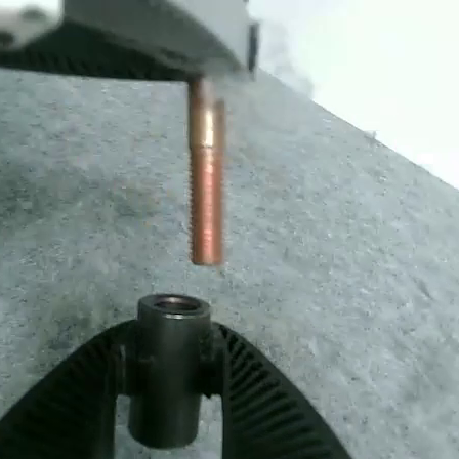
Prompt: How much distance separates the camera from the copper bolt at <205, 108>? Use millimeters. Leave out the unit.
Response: 122

